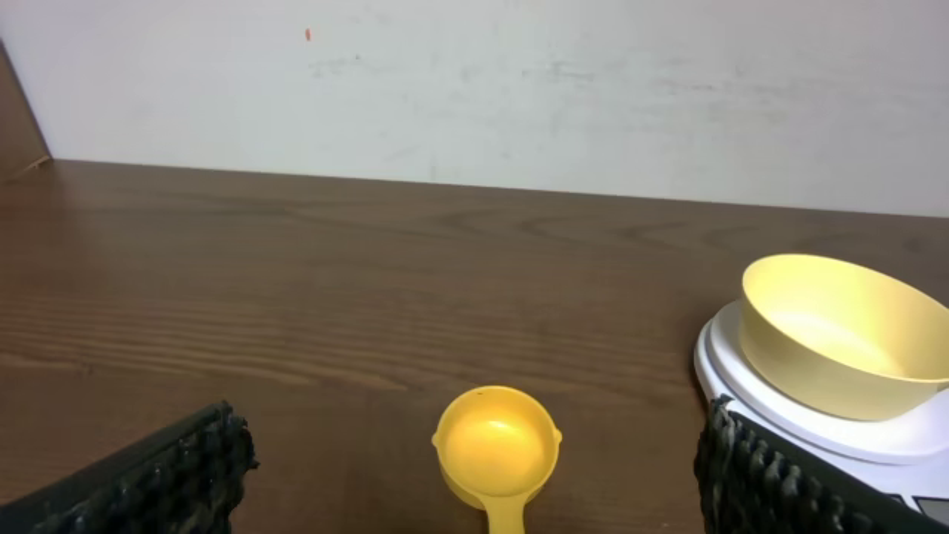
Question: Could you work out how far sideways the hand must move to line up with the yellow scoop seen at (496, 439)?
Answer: Right: 1.0 centimeters.

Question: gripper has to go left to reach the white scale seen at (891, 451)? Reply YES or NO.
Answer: NO.

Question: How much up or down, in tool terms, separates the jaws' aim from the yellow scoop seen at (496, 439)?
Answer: Down: 13.7 centimeters.

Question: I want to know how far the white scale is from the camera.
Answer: 25.9 centimeters.

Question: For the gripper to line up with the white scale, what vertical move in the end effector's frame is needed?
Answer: Down: 13.2 centimeters.

